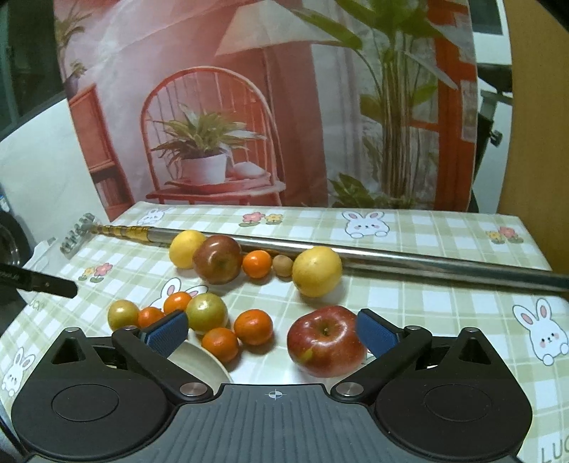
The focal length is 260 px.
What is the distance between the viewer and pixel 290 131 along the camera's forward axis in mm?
592

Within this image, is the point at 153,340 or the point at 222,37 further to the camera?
the point at 222,37

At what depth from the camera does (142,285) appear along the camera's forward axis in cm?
37.0

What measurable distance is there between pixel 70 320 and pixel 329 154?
0.638 metres

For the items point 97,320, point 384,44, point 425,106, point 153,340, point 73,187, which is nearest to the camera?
point 153,340

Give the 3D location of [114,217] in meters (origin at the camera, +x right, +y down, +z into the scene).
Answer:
(-0.622, -0.127, 0.909)

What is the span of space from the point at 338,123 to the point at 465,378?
23.74 inches

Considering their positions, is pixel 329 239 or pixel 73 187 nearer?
pixel 329 239

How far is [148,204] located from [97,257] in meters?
0.237

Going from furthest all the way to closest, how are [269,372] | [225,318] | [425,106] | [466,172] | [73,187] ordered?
[73,187]
[466,172]
[425,106]
[225,318]
[269,372]

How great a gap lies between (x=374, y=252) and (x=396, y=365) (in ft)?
0.846

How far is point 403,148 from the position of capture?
53.5cm

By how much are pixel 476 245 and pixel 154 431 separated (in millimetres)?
435

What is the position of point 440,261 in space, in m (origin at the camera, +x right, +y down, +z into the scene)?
(0.199, 0.014, 0.274)

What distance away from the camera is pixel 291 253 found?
345 mm

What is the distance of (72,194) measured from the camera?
1.131 metres

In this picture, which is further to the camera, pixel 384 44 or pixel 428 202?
pixel 428 202

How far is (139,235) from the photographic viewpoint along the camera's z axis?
18.48 inches

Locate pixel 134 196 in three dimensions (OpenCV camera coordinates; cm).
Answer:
(-48.6, -18.6, 83.0)

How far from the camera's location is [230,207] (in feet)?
1.787

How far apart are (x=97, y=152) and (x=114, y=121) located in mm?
159

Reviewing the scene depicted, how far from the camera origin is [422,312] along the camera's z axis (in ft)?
0.834

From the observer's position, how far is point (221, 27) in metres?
0.451
